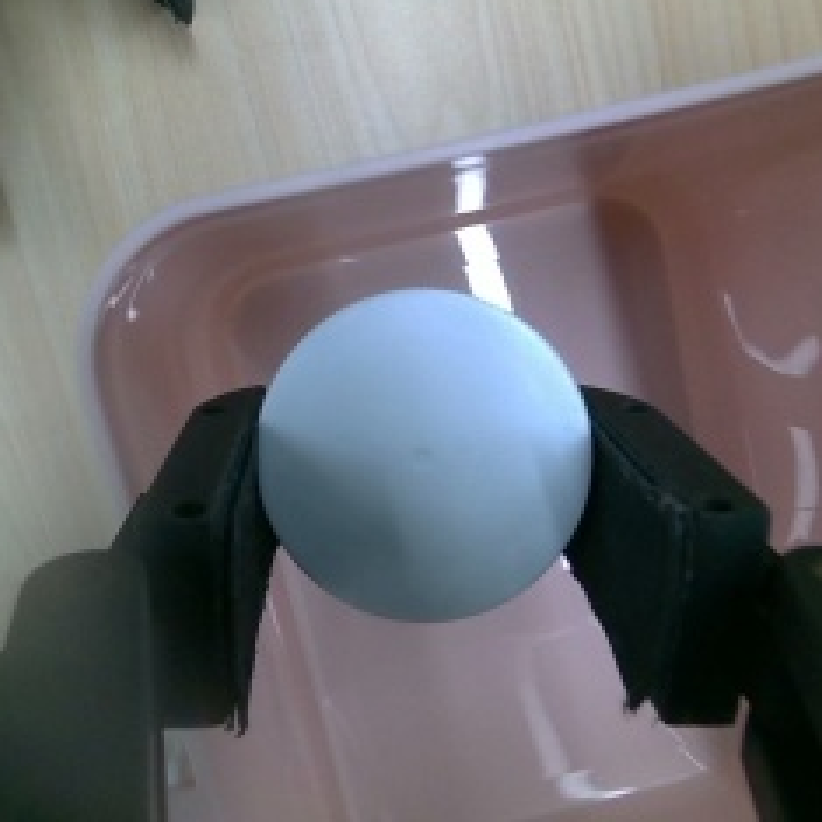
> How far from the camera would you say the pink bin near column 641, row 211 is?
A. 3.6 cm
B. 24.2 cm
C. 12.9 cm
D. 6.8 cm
B
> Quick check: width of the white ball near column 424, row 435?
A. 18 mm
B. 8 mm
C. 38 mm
C
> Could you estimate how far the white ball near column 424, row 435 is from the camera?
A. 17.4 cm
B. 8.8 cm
B
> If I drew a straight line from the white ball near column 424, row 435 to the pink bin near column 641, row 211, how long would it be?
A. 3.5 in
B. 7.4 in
B
